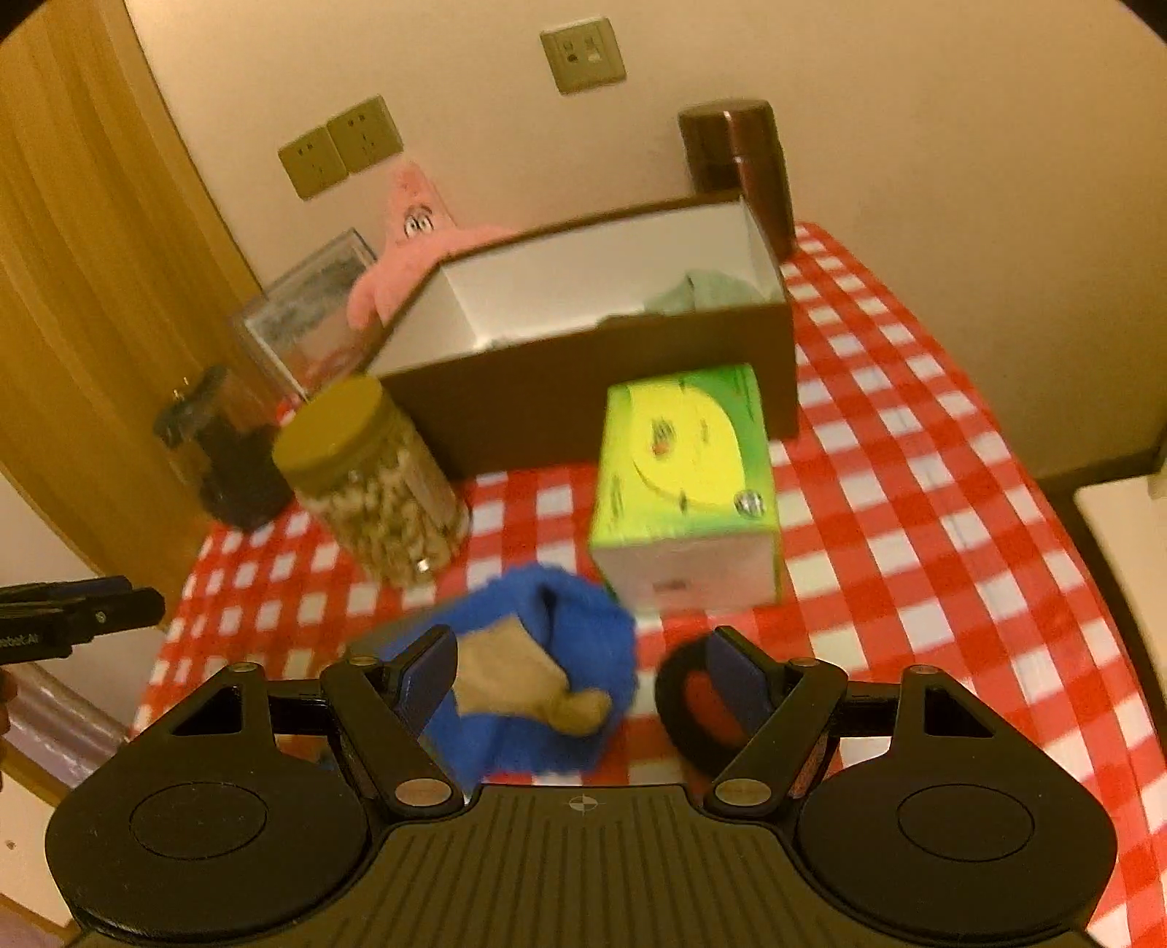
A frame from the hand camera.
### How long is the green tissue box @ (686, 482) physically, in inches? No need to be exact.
about 6 in

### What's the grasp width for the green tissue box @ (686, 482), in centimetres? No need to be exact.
about 9 cm

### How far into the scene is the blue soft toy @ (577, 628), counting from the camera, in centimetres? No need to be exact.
about 33 cm

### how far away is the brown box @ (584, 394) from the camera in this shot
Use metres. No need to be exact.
about 0.38 m

